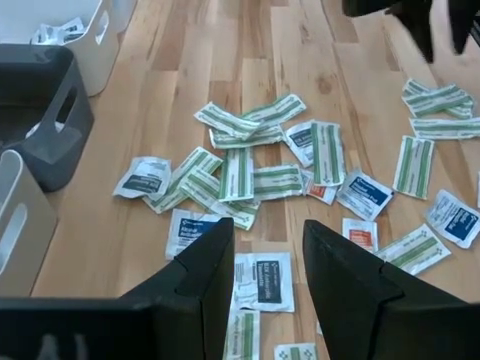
Tell me where the blue label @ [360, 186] is, measured from the fingertips: x, y, z in cm, camera axes x right, y down, z forward.
11.2, -1.5, 23.1
Determine the vector, in cm, from the camera's origin to the packet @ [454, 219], with components along x right, y down, z forward.
21.0, 3.7, 32.1
